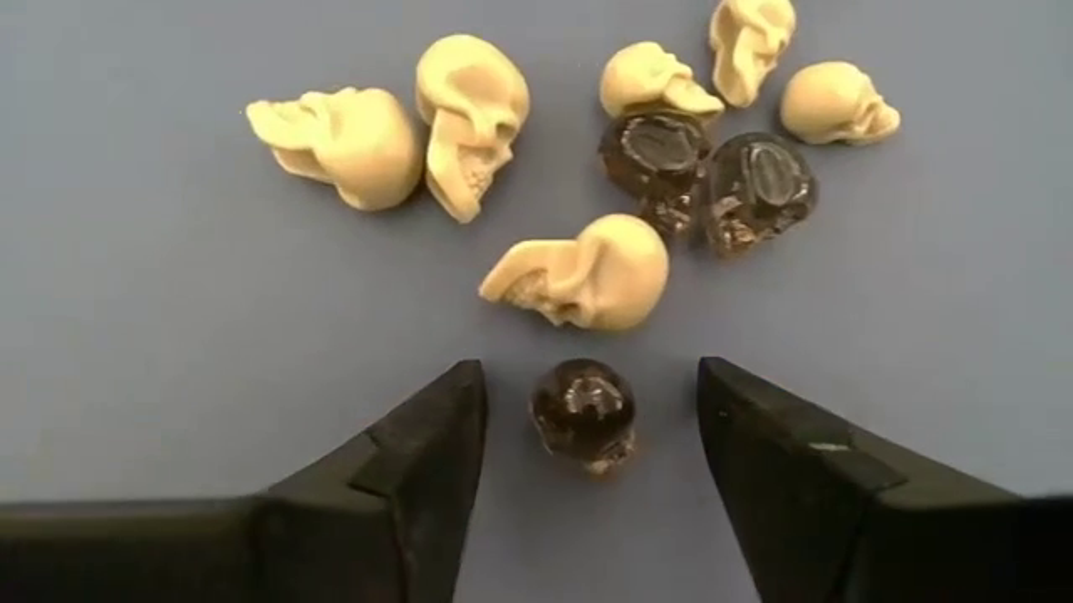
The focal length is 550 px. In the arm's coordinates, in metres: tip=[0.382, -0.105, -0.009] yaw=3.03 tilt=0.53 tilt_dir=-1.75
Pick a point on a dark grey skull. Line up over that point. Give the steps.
Dark grey skull: at (584, 411)
Where the gripper would land: (587, 392)
Gap right in the image ≈ -0.003 m
Gap up in the image ≈ -0.003 m
Image right, in the arm's axes = (cos(yaw), sin(yaw)) = (cos(3.03), sin(3.03)) = (-0.994, 0.111)
Image up, in the arm's axes = (-sin(yaw), cos(yaw)) = (-0.111, -0.994)
Move = gap right · image right + gap up · image up = -0.003 · (-0.994, 0.111) + (-0.003) · (-0.111, -0.994) = (0.003, 0.003) m
Target = tip + move = (0.382, -0.105) + (0.003, 0.003) = (0.385, -0.102) m
Distance to move = √(0.003² + 0.003²) = 0.004 m
Lined up before the move (within 0.02 m)? 0.004 < 0.02, so yes
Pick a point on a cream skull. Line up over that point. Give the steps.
Cream skull: at (577, 275)
Where the gripper would land: (587, 392)
Gap right in the image ≈ -0.003 m
Gap up in the image ≈ 0.021 m
Image right, in the arm's axes = (cos(yaw), sin(yaw)) = (cos(3.03), sin(3.03)) = (-0.994, 0.111)
Image up, in the arm's axes = (-sin(yaw), cos(yaw)) = (-0.111, -0.994)
Move = gap right · image right + gap up · image up = -0.003 · (-0.994, 0.111) + 0.021 · (-0.111, -0.994) = (0.001, -0.021) m
Target = tip + move = (0.382, -0.105) + (0.001, -0.021) = (0.383, -0.126) m
Distance to move = √(0.001² + (-0.021)²) = 0.021 m
Lined up before the move (within 0.02 m)? 0.021 ≥ 0.02, so no
